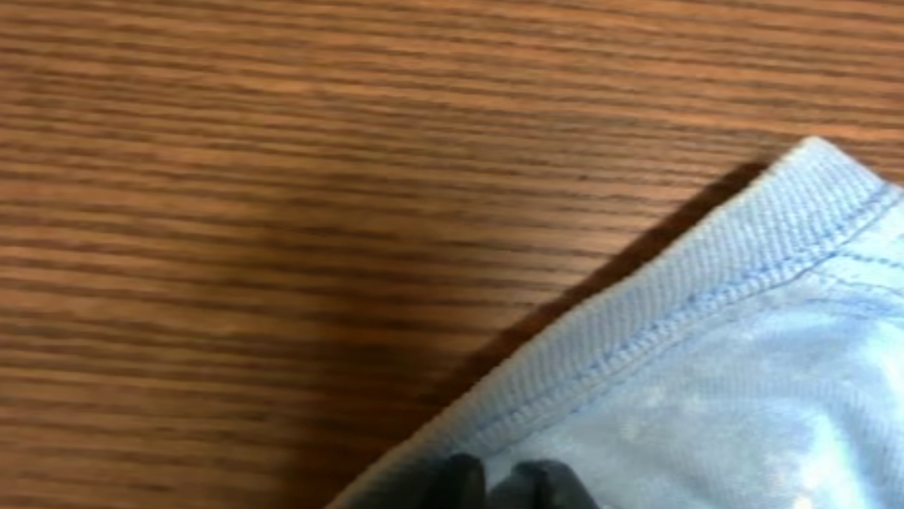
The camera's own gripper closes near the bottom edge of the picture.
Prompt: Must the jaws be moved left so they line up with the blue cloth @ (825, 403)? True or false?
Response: false

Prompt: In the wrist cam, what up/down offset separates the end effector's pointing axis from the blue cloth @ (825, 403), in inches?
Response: up by 0.4 inches

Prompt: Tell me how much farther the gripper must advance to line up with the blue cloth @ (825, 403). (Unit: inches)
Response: 0.3 inches

